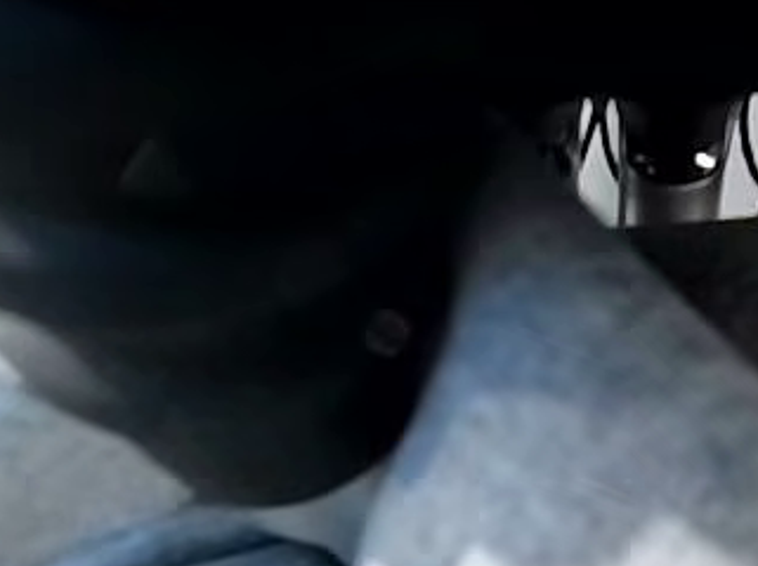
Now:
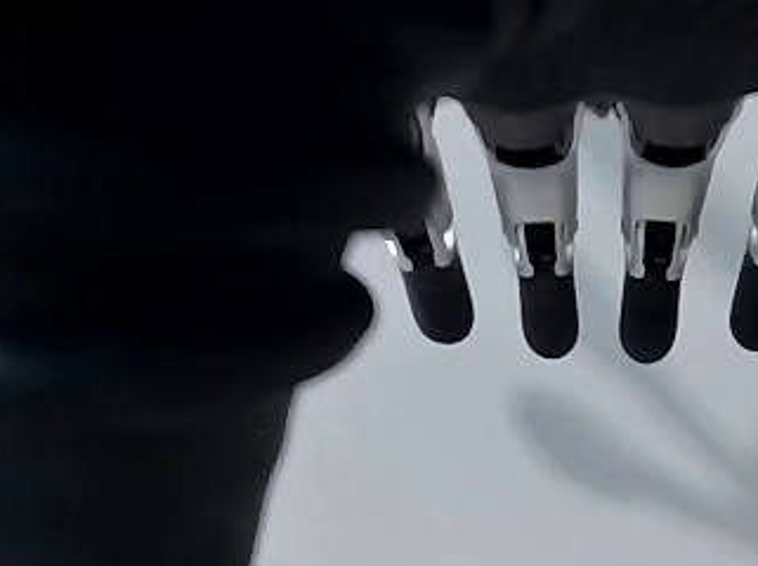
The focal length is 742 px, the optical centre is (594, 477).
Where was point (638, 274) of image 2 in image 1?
moved
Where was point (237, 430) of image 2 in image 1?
on the gripper
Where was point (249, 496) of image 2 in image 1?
on the gripper
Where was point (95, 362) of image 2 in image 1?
on the gripper
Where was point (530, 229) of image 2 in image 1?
moved
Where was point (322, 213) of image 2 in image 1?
on the gripper
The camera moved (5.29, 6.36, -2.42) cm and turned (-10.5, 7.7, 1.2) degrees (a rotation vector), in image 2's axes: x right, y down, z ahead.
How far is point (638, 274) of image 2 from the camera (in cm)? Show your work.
Match in image 1: it moved, so can't triangulate
Depth by eye ≈ 19.2 cm
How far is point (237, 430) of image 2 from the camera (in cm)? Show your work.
Match in image 1: it moves with the camera, so can't triangulate
Depth by eye ≈ 6.5 cm
